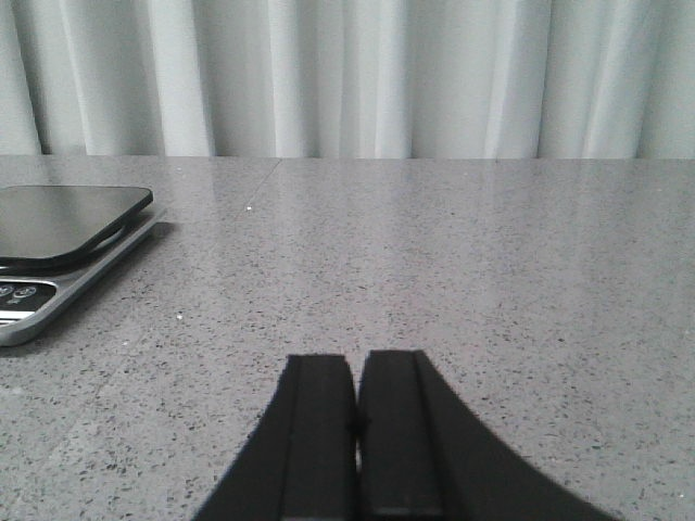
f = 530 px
Query: How distant is the surface at (206,397) from the surface at (432,474)?
[a] 31 centimeters [b] 69 centimeters [c] 21 centimeters [d] 47 centimeters
Result: c
Query: How far does the surface at (432,474) lie from the point of view of this shot?
[a] 3 centimeters [b] 5 centimeters [c] 8 centimeters
Result: c
Query: Is it the surface at (616,303) or the surface at (38,389) that's closer to the camera?
[a] the surface at (616,303) [b] the surface at (38,389)
Result: b
Query: So how much further back is the surface at (229,155) than the surface at (206,487), then?
[a] 14 centimeters [b] 51 centimeters [c] 27 centimeters
Result: b
